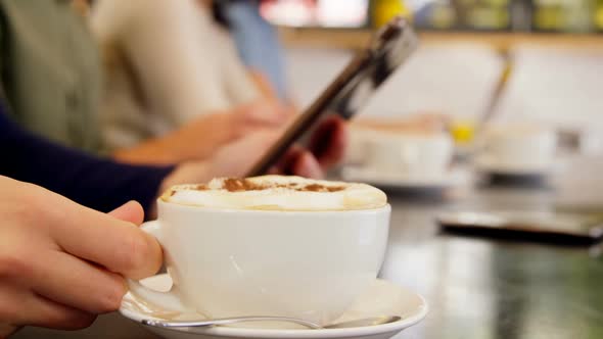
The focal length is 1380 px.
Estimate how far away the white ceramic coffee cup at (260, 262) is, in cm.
60.7
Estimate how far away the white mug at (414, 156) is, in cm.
165.4
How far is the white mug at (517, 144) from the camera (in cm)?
207.8
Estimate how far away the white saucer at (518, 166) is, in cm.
201.3
